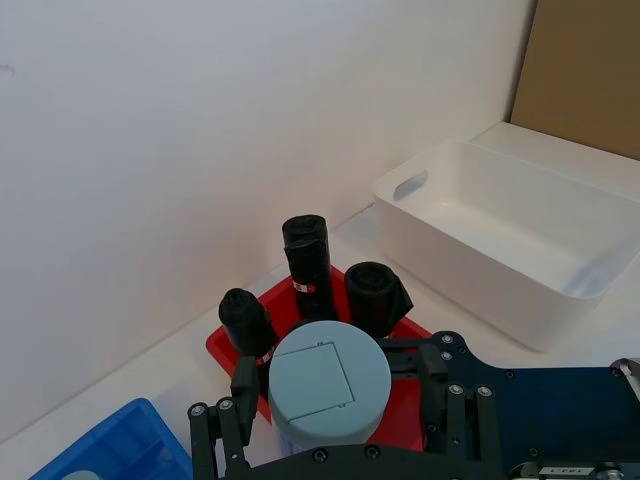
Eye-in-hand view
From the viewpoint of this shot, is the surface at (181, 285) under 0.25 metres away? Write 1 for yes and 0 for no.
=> 0
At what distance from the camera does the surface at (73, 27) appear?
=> The scene depth at the surface at (73, 27) is 0.315 metres.
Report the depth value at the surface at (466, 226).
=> Along the camera's viewing axis, the surface at (466, 226) is 0.624 metres out.
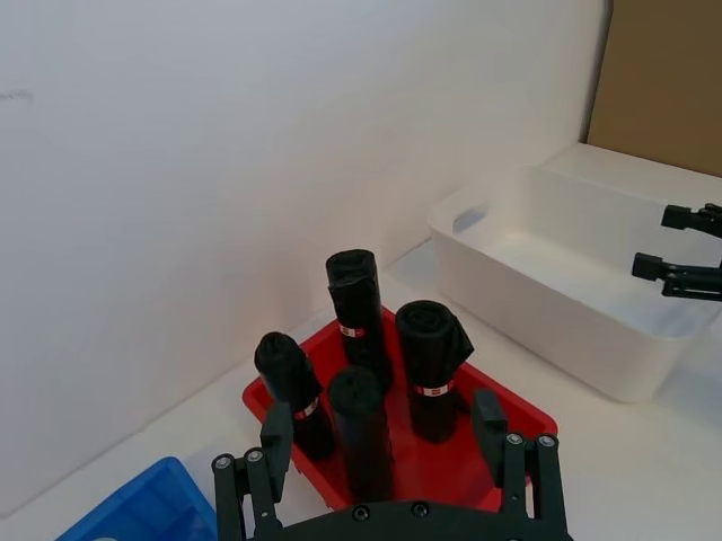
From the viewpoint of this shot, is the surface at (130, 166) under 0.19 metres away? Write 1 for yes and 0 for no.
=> 0
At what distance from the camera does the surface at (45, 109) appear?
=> The scene depth at the surface at (45, 109) is 0.323 metres.
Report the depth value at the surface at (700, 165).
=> Along the camera's viewing axis, the surface at (700, 165) is 0.719 metres out.
